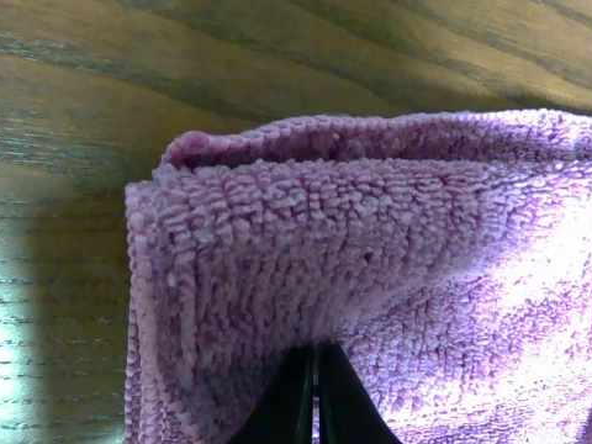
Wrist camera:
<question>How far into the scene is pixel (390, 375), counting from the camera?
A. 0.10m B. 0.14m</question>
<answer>A</answer>
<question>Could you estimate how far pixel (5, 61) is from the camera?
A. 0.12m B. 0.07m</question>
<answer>B</answer>
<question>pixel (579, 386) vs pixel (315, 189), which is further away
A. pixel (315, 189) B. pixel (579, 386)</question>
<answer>B</answer>
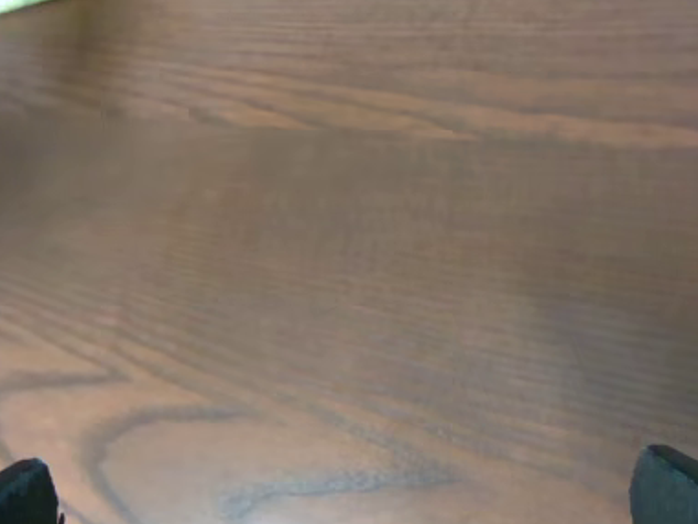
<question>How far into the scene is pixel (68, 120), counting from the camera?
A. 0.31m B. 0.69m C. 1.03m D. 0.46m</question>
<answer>D</answer>
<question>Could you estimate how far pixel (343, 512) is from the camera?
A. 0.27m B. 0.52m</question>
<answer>A</answer>
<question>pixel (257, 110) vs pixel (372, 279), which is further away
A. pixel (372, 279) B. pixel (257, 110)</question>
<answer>B</answer>
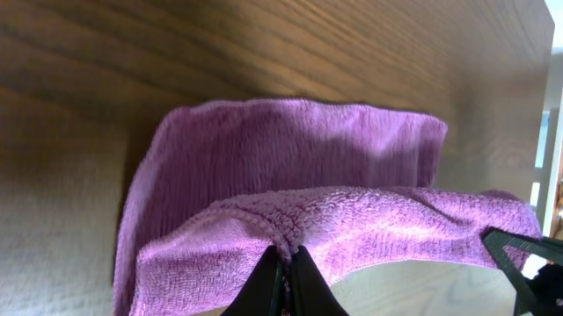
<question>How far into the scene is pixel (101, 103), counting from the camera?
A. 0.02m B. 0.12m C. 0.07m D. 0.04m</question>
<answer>B</answer>
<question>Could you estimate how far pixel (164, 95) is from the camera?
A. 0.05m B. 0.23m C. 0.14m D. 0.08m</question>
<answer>C</answer>
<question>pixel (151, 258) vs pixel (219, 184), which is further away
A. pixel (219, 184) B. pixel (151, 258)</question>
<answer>A</answer>
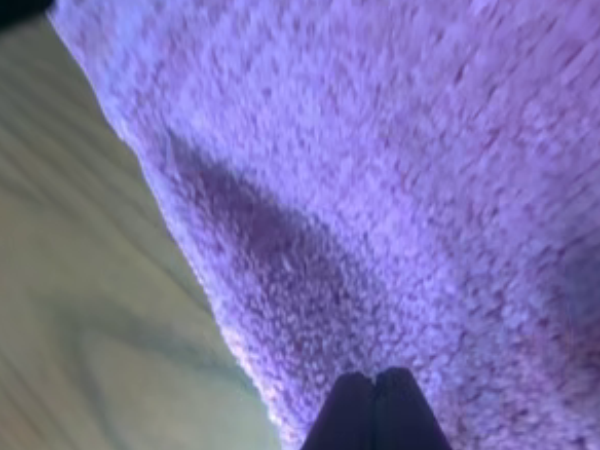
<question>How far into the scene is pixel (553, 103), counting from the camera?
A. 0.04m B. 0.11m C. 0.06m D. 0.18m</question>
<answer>B</answer>
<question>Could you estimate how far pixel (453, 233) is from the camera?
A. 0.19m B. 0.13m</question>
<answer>B</answer>
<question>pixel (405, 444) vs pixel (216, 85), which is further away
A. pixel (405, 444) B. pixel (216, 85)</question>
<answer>B</answer>
